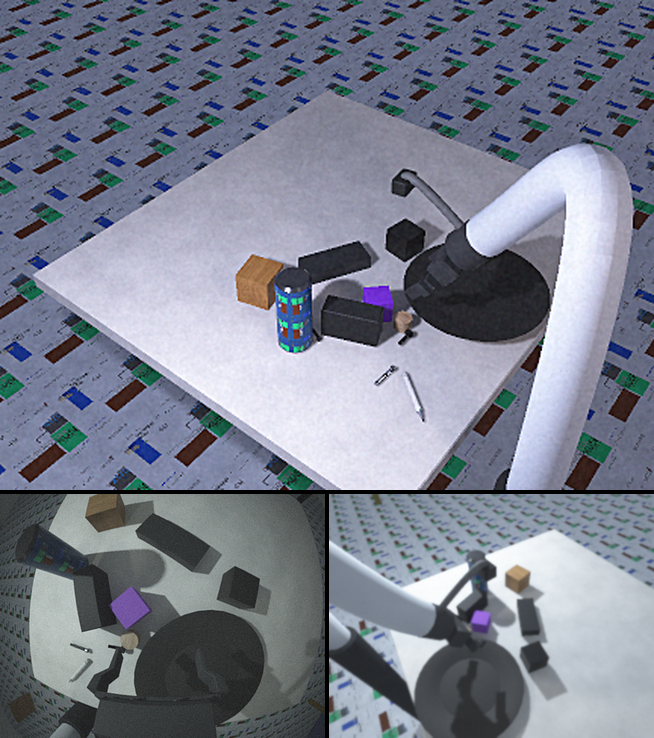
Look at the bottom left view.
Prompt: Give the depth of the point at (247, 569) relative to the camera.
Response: ~21 centimetres

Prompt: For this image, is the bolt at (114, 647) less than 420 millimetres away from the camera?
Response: yep

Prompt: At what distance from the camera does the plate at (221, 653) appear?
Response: ~21 centimetres

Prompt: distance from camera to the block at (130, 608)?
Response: ~17 centimetres

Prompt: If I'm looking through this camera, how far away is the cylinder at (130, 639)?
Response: ~20 centimetres

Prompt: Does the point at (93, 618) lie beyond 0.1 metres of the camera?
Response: yep

